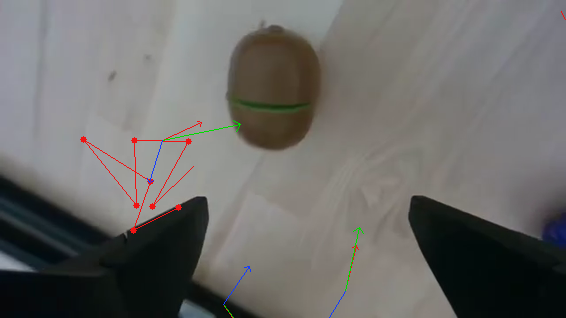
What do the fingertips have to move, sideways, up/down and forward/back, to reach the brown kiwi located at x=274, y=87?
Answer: 1.5 cm left, 4.2 cm up, 4.6 cm forward
